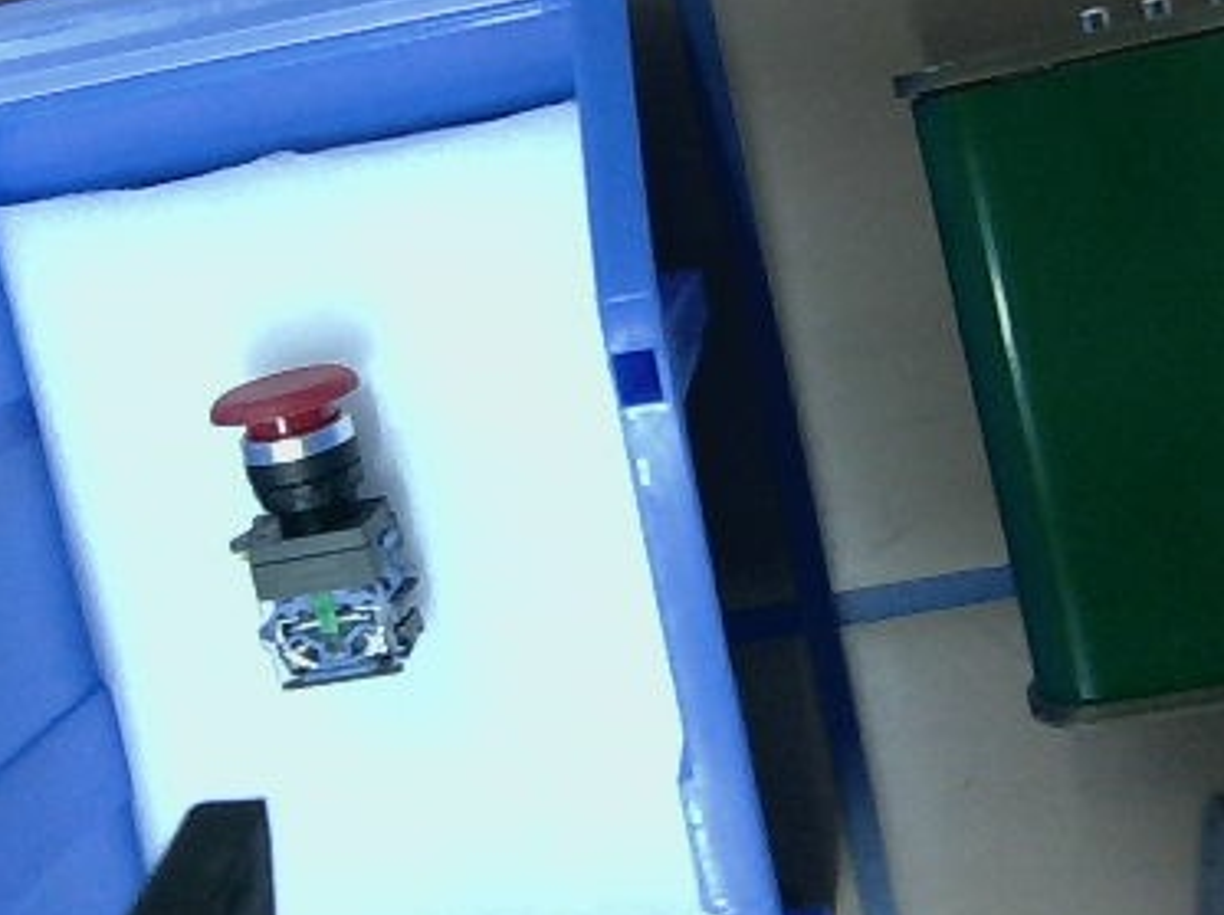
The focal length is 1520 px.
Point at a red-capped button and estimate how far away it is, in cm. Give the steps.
Location: (290, 405)
Edges: (215, 422), (355, 387)
Size in the image = sqrt((355 - 215)^2 + (422 - 387)^2) = 144 px
Physical size: about 3.5 cm
Distance = focal length * physical size / size in the image = 1520 * 3.5 / 144 = 36.9 cm
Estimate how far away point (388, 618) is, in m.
0.39
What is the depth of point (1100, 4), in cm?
40.7
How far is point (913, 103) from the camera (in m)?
0.35
